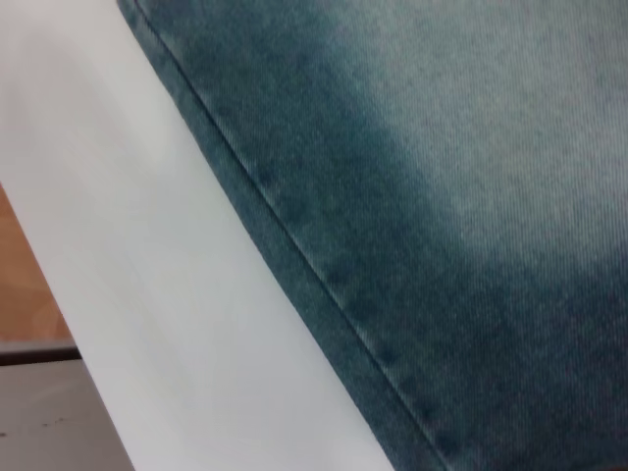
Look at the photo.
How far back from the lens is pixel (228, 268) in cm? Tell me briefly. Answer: Looks like 24.8 centimetres.
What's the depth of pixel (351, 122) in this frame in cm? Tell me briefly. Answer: Somewhere near 23.1 centimetres.
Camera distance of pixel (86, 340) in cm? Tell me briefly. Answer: Somewhere near 27.5 centimetres.
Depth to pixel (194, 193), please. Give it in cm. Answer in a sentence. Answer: The camera is 25.8 centimetres from pixel (194, 193).
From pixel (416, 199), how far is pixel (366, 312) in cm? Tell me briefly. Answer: Around 4.6 centimetres.
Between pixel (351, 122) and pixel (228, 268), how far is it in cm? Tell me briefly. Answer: Just about 7.9 centimetres.
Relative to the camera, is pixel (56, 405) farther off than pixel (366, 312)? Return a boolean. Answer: true
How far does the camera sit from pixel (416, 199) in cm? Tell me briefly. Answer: Looks like 21.8 centimetres.
